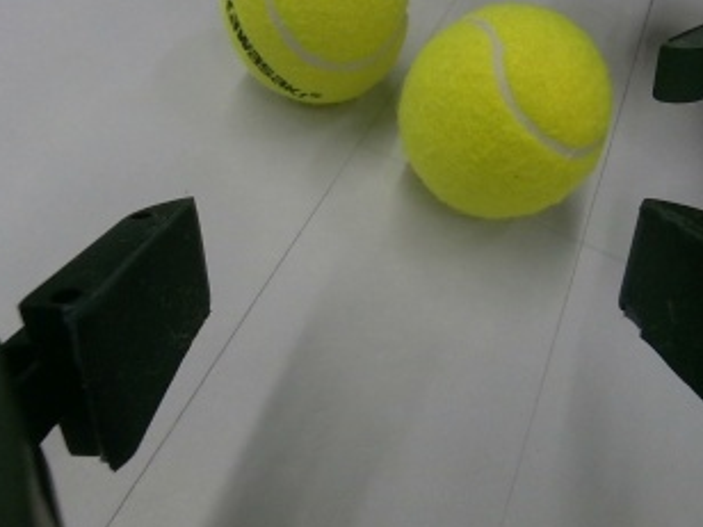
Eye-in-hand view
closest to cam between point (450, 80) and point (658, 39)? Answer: Point (450, 80).
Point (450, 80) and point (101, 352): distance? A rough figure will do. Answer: ~11 centimetres.
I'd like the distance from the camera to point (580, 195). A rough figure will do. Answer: ~19 centimetres.
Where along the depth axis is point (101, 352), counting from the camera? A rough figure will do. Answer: ~7 centimetres.
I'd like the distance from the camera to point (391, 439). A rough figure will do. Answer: ~14 centimetres.
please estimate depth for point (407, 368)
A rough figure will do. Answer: ~15 centimetres.
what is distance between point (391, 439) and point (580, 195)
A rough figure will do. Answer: ~12 centimetres.
